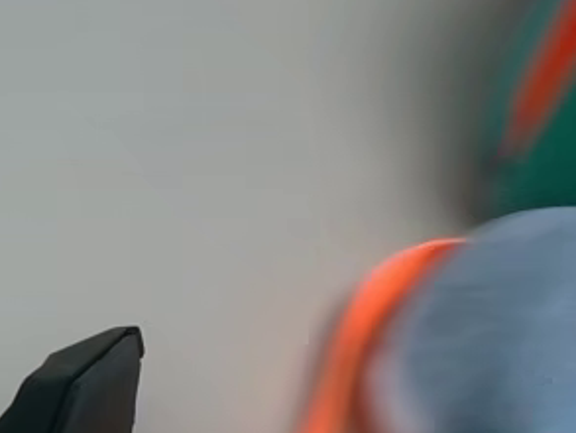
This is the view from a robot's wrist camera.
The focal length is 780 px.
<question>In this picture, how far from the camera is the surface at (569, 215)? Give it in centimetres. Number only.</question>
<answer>18.7</answer>
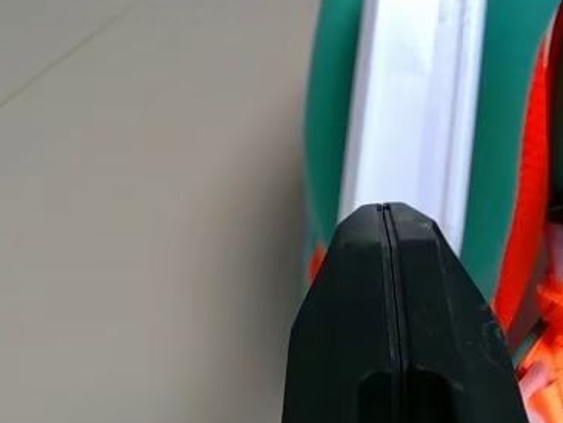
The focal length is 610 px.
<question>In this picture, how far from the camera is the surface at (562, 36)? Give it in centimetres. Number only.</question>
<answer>18.5</answer>
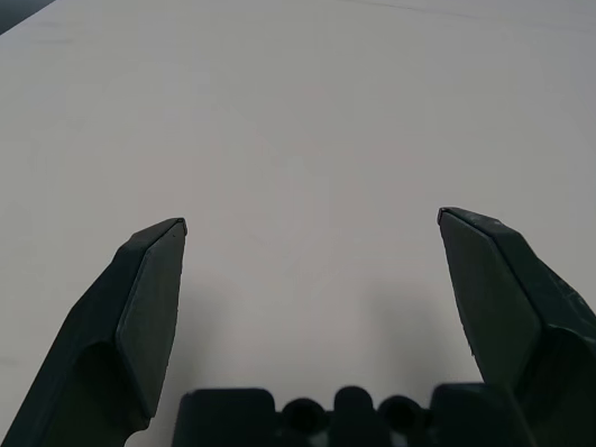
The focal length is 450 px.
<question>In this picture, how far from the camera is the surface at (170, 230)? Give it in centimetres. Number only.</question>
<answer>11.1</answer>
